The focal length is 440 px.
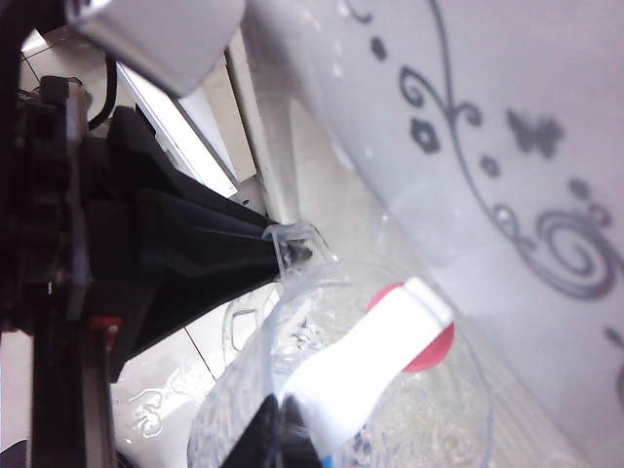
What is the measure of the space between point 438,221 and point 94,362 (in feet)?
0.29

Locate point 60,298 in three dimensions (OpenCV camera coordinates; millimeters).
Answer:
(-61, 16, 106)

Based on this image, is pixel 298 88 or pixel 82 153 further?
pixel 82 153

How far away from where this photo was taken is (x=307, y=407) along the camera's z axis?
0.317ft

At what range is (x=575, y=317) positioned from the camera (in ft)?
0.20

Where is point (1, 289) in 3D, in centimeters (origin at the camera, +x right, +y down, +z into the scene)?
(-7.3, 1.3, 10.2)

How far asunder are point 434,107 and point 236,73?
248mm

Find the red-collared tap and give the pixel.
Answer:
(429, 343)

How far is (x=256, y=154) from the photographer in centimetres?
36.8

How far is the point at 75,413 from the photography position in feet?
0.34

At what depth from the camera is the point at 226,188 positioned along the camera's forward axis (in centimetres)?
39.7

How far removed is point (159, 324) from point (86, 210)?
0.161 ft

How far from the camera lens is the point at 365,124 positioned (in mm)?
83

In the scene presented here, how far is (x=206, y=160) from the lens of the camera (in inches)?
15.87

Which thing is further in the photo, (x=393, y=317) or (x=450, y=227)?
(x=393, y=317)

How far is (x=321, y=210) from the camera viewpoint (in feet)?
0.52

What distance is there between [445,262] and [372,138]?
28mm

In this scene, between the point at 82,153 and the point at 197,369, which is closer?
the point at 82,153
